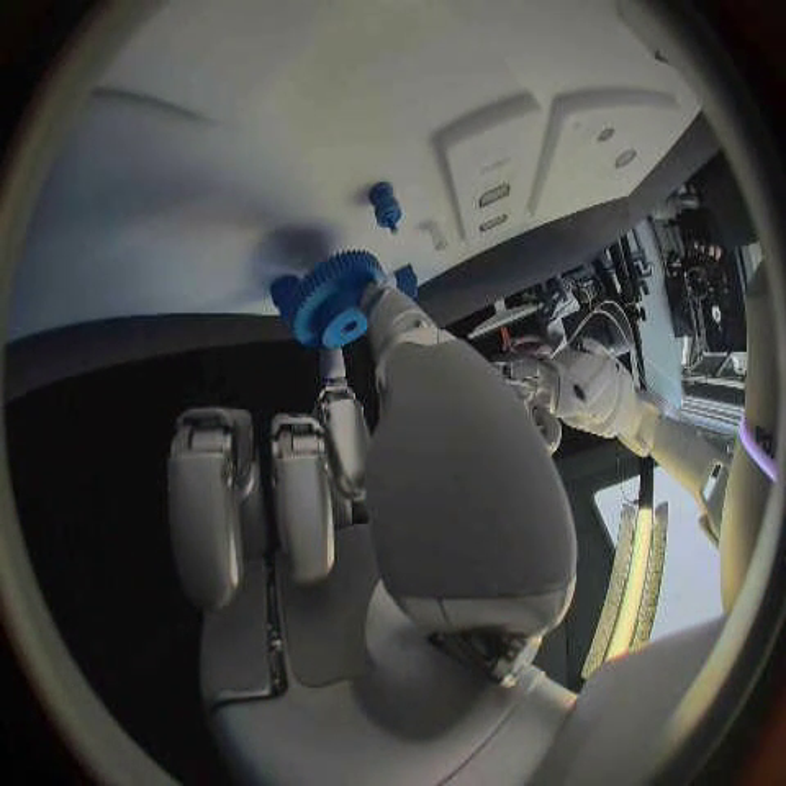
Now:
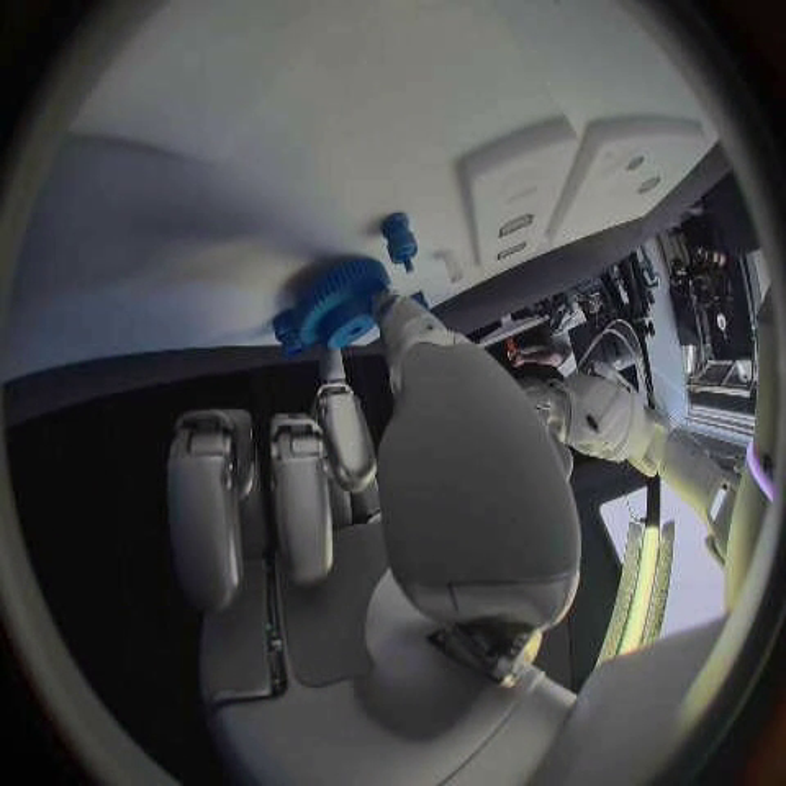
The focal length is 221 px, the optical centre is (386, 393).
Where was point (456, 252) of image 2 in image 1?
[440, 224]
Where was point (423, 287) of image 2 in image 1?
[410, 259]
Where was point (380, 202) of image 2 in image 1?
[366, 172]
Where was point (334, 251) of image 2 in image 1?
[325, 220]
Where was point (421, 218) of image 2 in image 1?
[405, 188]
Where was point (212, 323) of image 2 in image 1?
[210, 292]
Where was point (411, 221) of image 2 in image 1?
[395, 189]
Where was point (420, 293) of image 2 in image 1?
[408, 267]
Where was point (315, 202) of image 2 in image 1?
[307, 172]
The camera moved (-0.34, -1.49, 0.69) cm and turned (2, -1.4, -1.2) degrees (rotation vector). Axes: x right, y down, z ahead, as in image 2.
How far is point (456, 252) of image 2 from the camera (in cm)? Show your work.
In image 1: (440, 224)
Lens distortion: too large to triangulate
Depth ~ 13.3 cm
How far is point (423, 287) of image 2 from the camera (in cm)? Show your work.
In image 1: (410, 259)
Lens distortion: too large to triangulate
Depth ~ 17.3 cm
